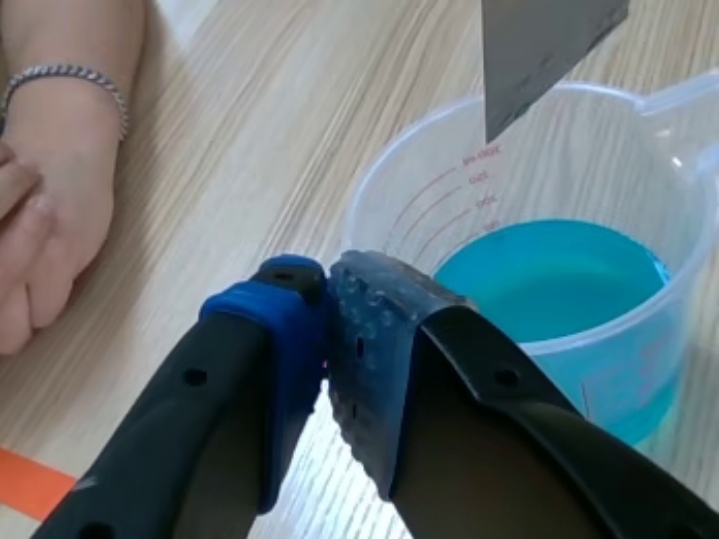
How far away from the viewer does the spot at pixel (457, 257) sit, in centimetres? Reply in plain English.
Looking through the camera, the spot at pixel (457, 257) is about 27.8 centimetres away.
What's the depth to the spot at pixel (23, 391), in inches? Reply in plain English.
Along the camera's viewing axis, the spot at pixel (23, 391) is 13.5 inches out.
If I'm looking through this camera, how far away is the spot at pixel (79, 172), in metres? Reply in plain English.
The spot at pixel (79, 172) sits 0.357 metres from the camera.
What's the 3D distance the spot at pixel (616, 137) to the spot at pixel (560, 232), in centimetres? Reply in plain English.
Straight-line distance, the spot at pixel (616, 137) to the spot at pixel (560, 232): 4.6 centimetres.
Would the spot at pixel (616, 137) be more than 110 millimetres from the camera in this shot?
yep
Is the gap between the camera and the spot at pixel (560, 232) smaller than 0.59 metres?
yep
